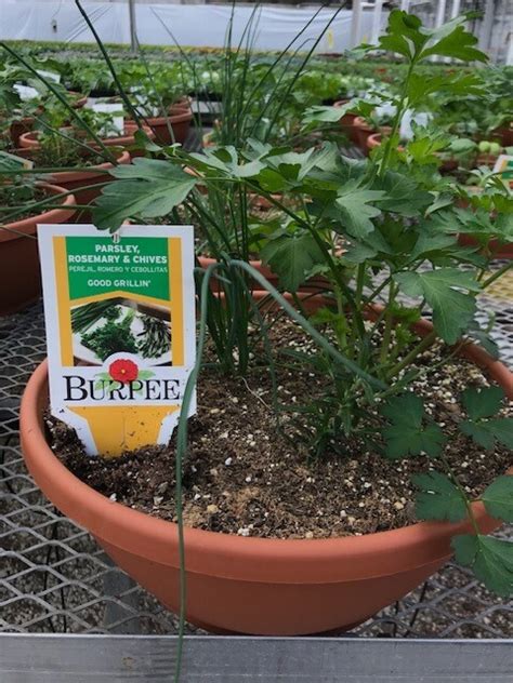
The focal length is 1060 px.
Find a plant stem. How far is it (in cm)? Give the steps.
Pixel: (412, 355)
Opposite edges: (386, 379), (435, 333)
Span in pixels = sqrt((435 - 386)^2 + (379 - 333)^2) = 67 px
True span ≈ 4.5 cm
Distance from the camera = focal length * true span / span in pixels = 1060 * 4.5 / 67 = 71.2 cm
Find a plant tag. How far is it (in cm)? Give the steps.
Pixel: (118, 331)
Opposite edges: (120, 229), (122, 450)
Span in pixels = sqrt((122 - 120)^2 + (450 - 229)^2) = 221 px
True span ≈ 13.1 cm
Distance from the camera = focal length * true span / span in pixels = 1060 * 13.1 / 221 = 62.8 cm
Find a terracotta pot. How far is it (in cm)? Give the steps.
Pixel: (249, 561)
Opposite edges: (41, 487), (496, 526)
Span in pixels = sqrt((496 - 41)^2 + (526 - 487)^2) = 457 px
True span ≈ 25.2 cm
Distance from the camera = focal length * true span / span in pixels = 1060 * 25.2 / 457 = 58.5 cm
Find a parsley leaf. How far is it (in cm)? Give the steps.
Pixel: (444, 298)
Opposite edges: (418, 272), (470, 323)
Span in pixels = sqrt((470 - 418)^2 + (323 - 272)^2) = 73 px
True span ≈ 4.1 cm
Distance from the camera = focal length * true span / span in pixels = 1060 * 4.1 / 73 = 59.5 cm
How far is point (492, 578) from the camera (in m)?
0.566
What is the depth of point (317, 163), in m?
0.624
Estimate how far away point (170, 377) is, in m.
0.641
